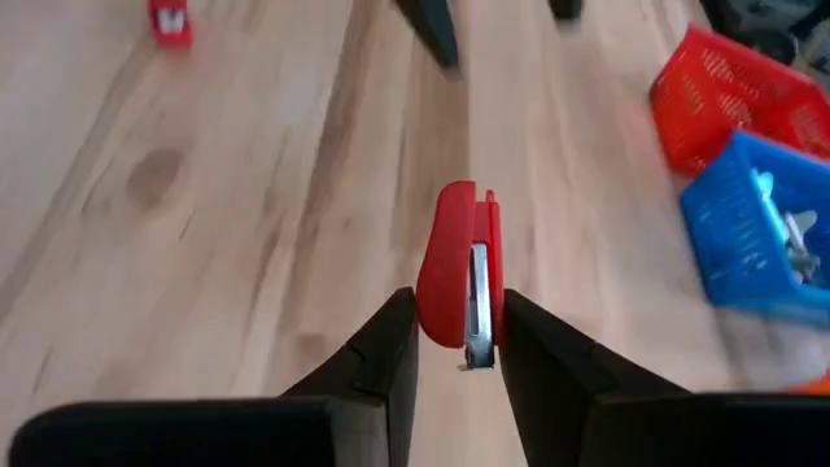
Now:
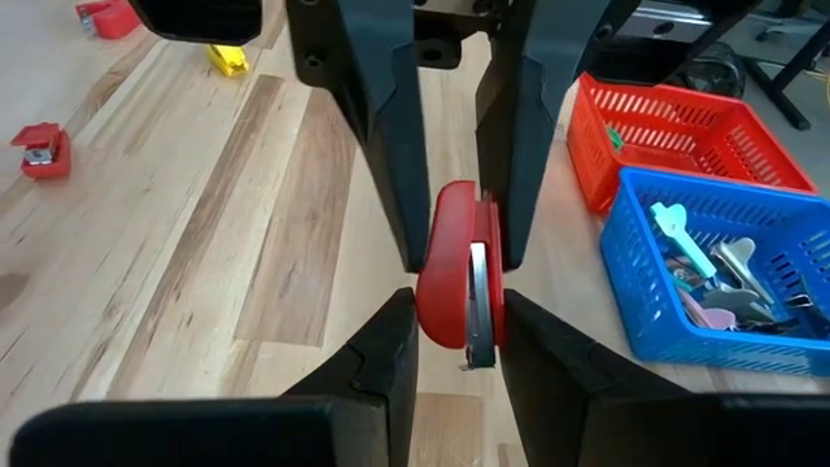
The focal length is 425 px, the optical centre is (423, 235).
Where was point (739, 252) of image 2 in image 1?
[801, 223]
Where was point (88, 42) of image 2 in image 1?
out of view
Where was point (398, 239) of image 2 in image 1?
moved
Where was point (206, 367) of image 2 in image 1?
[371, 272]
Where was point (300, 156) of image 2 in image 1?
[418, 64]
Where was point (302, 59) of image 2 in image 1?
moved
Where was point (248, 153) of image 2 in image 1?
[368, 52]
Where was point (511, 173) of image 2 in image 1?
moved
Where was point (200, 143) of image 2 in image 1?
[318, 31]
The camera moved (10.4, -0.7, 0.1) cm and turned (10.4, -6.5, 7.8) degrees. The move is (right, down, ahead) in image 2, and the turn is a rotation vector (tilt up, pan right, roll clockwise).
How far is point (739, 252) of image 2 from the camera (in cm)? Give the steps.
Match in image 1: (801, 223)
Lens distortion: small
With the camera's turn undone = (801, 223) rotated by (-10.4, 6.5, -7.8) degrees = (897, 242)
Disparity in x = 897 − 739 = 158 px
Pixels from centre = 897 − 423 = 474 px
Depth = (focal length × move right − pixels from centre × move ahead) ÷ disparity = (425 × 10.4 − 474 × 0.1) ÷ 158 = (4420 − 47.4) ÷ 158 = 4372.6 ÷ 158 = 27.7 cm
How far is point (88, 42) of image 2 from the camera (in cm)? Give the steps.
Match in image 1: out of view, so can't triangulate
Depth by eye ≈ 33.1 cm
